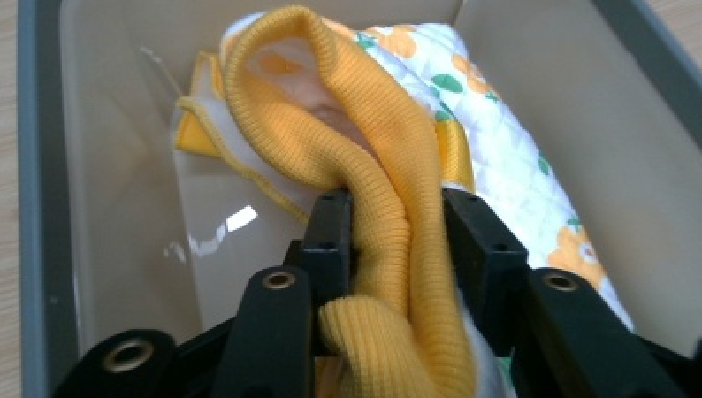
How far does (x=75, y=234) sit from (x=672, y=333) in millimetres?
204

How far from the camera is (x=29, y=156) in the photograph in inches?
3.57

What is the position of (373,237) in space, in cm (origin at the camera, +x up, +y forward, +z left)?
(-0.9, 9.3, -0.6)

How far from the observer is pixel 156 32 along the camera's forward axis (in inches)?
6.57

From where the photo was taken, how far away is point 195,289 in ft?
0.554

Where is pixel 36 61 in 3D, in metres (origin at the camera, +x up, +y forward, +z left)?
(0.036, 0.102, 0.083)

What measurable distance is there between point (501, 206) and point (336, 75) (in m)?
0.085

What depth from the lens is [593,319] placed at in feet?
0.199

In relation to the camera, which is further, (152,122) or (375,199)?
(152,122)

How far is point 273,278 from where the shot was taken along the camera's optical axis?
0.240ft

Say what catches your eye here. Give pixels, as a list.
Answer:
- orange ribbed band (373, 135)

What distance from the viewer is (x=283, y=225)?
0.182 m

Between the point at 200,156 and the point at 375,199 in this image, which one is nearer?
the point at 375,199

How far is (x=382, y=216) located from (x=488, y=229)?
2.5 cm

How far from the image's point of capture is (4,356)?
0.160 m

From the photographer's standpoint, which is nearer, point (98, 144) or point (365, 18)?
point (98, 144)

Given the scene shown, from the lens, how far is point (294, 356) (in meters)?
0.055

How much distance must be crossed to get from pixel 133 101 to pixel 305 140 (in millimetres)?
96
